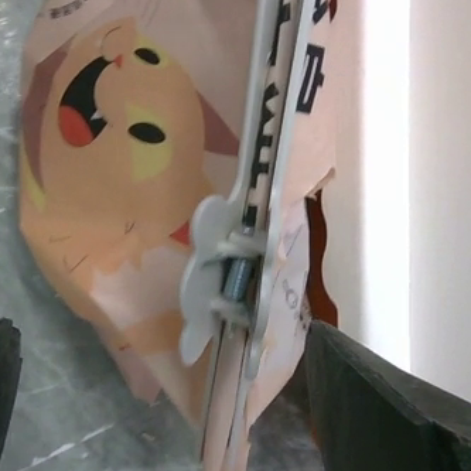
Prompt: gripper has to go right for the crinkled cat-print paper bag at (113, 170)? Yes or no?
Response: No

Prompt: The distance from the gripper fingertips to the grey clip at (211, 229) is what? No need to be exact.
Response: 3 cm

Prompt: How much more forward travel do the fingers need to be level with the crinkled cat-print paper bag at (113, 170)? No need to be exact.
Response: 7 cm

